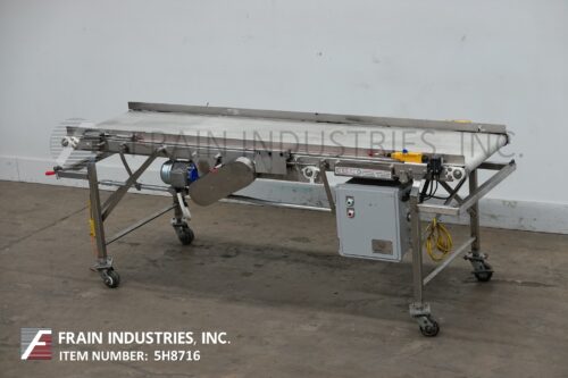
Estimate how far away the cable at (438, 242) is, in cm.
613.9
